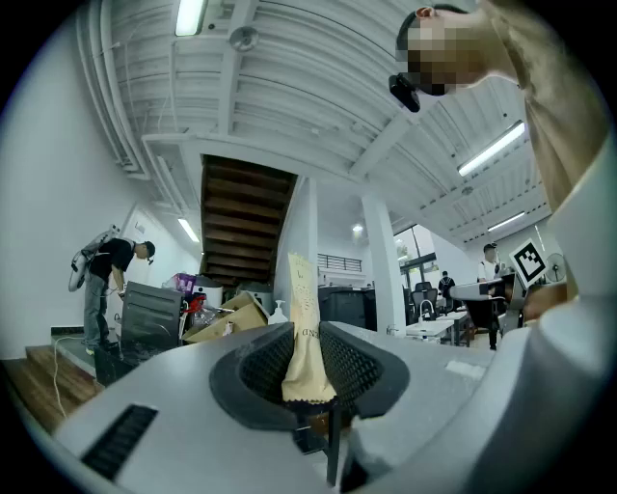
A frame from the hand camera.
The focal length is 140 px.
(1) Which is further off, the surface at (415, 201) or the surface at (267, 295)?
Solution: The surface at (415, 201), I'd say.
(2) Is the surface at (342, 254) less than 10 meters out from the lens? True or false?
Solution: True
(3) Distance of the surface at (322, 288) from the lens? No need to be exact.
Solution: Approximately 1.5 meters.
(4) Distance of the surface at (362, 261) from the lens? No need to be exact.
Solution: I'd estimate 6.2 meters.
